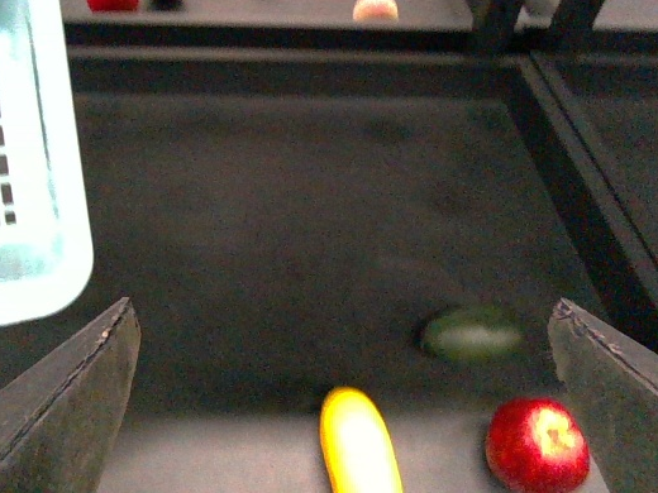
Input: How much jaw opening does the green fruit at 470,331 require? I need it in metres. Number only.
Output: 0.054
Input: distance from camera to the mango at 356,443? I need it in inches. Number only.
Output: 15.7
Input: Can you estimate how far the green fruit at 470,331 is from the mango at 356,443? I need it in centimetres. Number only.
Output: 15.2
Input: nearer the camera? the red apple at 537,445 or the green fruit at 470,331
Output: red apple
